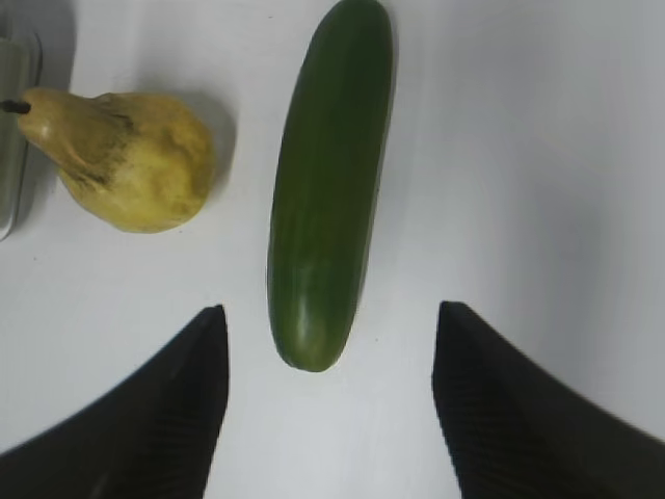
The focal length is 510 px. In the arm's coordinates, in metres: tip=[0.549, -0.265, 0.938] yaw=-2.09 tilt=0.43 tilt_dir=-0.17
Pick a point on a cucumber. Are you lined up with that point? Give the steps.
Cucumber: pixel (328, 172)
Where the gripper would land: (364, 278)
Gap right in the picture: about -0.014 m
Gap up in the picture: about 0.048 m
Picture right, in the arm's axes = (cos(yaw), sin(yaw)) = (cos(-2.09), sin(-2.09)) = (-0.496, -0.868)
Picture up, in the arm's axes = (-sin(yaw), cos(yaw)) = (0.868, -0.496)
Move = gap right * picture right + gap up * picture up = -0.014 * (-0.496, -0.868) + 0.048 * (0.868, -0.496) = (0.049, -0.012) m
New position = tip + move = (0.549, -0.265) + (0.049, -0.012) = (0.598, -0.277) m
Distance to move = sqrt(0.049^2 + (-0.012)^2) = 0.050 m
Lined up (within 0.02 m)? 0.050 >= 0.02, so no
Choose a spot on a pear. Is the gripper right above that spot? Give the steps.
Pear: pixel (132, 155)
Where the gripper would land: (364, 278)
Gap right in the picture: about -0.094 m
Gap up in the picture: about 0.055 m
Picture right, in the arm's axes = (cos(yaw), sin(yaw)) = (cos(-2.09), sin(-2.09)) = (-0.496, -0.868)
Picture up, in the arm's axes = (-sin(yaw), cos(yaw)) = (0.868, -0.496)
Move = gap right * picture right + gap up * picture up = -0.094 * (-0.496, -0.868) + 0.055 * (0.868, -0.496) = (0.094, 0.054) m
New position = tip + move = (0.549, -0.265) + (0.094, 0.054) = (0.643, -0.211) m
Distance to move = sqrt(0.094^2 + 0.054^2) = 0.108 m
Lined up (within 0.02 m)? 0.108 >= 0.02, so no
